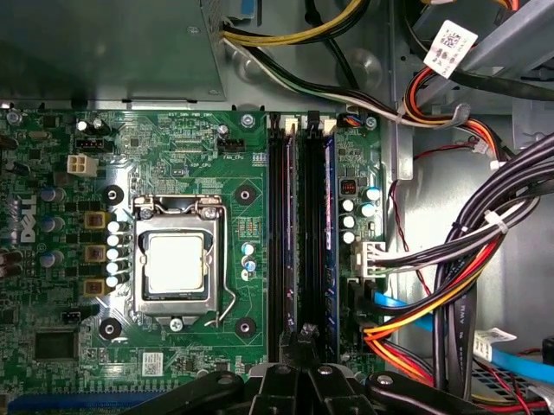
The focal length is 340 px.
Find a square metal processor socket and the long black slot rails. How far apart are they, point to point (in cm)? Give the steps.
Square metal processor socket: pixel (177, 264), depth ~ 18.8 cm
Long black slot rails: pixel (277, 243), depth ~ 19.4 cm
Gap in the image plane ~ 5.6 cm
Depth gap = 19.4 - 18.8 = 0.6 cm
Straight-line distance = sqrt(gap in the image plane**2 + depth gap**2) = sqrt(5.6**2 + 0.6**2) = 5.6 cm
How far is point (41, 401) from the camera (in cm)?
18.1
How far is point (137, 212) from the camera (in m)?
0.190
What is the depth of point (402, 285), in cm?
20.8
